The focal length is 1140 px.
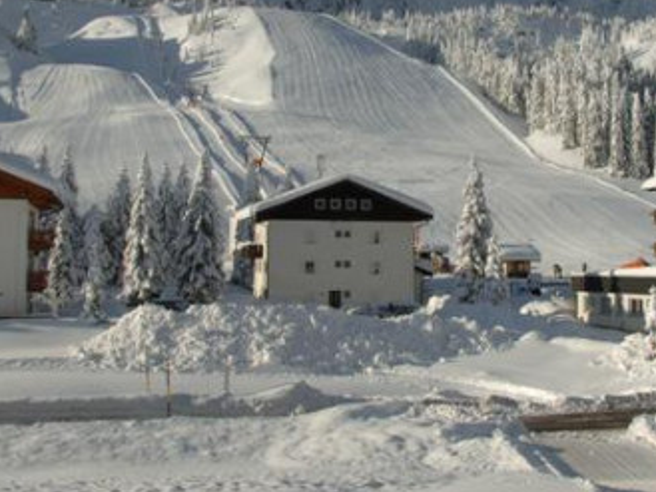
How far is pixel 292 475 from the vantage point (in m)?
24.9

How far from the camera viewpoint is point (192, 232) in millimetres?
66524

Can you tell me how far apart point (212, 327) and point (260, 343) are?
7.22 ft

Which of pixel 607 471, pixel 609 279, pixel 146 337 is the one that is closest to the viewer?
pixel 607 471

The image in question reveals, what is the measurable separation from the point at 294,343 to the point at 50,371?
29.9 feet

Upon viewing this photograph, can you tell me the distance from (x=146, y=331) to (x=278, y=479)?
69.2ft

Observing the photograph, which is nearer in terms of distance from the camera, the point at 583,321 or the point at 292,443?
the point at 292,443

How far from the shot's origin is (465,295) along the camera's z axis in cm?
6989

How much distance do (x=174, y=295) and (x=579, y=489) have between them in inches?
1951

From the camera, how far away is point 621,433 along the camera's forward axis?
31392mm

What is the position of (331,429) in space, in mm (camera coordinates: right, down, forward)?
(133, 4658, 29561)

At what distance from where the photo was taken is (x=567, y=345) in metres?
46.9

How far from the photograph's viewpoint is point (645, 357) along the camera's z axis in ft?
137

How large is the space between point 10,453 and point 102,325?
971 inches

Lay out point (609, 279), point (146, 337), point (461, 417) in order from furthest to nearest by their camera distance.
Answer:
point (609, 279)
point (146, 337)
point (461, 417)

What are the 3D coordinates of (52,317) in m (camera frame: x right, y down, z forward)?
(-13.05, 3.37, 56.30)

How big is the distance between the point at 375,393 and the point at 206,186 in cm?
3340

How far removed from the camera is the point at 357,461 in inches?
1039

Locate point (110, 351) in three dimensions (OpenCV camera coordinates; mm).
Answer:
(-8024, 3890, 43757)

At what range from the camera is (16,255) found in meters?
55.8

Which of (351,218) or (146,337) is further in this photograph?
(351,218)

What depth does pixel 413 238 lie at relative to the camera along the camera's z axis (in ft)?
215

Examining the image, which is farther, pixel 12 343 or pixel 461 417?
pixel 12 343
